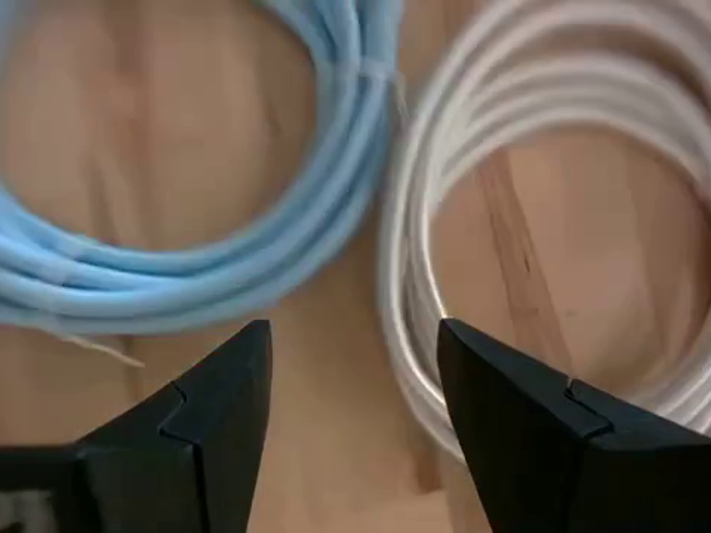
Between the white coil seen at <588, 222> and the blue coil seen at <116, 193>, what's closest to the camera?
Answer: the blue coil
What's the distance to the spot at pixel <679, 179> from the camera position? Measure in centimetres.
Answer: 18.5 cm
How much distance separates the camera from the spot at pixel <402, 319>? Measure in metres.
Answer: 0.149 m
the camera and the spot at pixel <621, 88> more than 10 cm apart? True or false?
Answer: true
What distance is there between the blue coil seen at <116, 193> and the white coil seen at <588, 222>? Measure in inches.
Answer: 6.2 in
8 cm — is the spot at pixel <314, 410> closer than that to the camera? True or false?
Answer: false
